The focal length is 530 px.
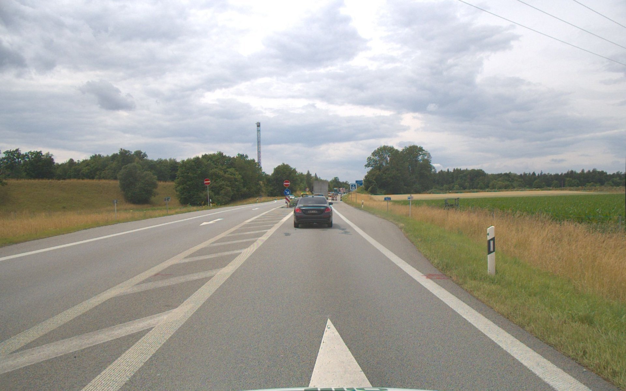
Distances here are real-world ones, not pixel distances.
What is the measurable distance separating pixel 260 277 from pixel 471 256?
15.7 feet

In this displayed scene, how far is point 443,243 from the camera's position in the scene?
47.1ft

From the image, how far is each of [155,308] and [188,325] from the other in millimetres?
1155

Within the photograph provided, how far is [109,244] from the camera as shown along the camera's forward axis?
15.9 meters

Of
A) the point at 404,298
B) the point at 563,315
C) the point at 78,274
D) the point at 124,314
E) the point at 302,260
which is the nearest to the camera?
the point at 563,315

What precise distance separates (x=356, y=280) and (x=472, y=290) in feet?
6.62

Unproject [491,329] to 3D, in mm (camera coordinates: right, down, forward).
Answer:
(1981, 1497, 6026)

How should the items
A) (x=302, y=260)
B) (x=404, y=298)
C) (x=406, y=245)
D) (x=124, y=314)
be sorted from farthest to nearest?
1. (x=406, y=245)
2. (x=302, y=260)
3. (x=404, y=298)
4. (x=124, y=314)

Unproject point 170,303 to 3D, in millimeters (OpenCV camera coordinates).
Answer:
(-2055, 1468, 7296)

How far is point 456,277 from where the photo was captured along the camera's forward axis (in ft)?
32.4

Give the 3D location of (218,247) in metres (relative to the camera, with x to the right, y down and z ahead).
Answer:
(-2.84, 1.51, 15.05)

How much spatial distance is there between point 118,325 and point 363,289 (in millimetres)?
3890

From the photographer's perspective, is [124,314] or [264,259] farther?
[264,259]

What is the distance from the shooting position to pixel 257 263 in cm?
1174

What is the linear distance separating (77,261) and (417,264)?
7613mm

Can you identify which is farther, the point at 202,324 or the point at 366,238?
the point at 366,238

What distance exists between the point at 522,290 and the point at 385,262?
4.70m

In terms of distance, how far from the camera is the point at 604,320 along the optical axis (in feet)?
19.3

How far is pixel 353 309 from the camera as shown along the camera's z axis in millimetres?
7035

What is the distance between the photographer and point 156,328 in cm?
594

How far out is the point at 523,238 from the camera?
16543 mm

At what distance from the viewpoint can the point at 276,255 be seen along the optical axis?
13.2 meters

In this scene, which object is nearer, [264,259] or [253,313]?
[253,313]
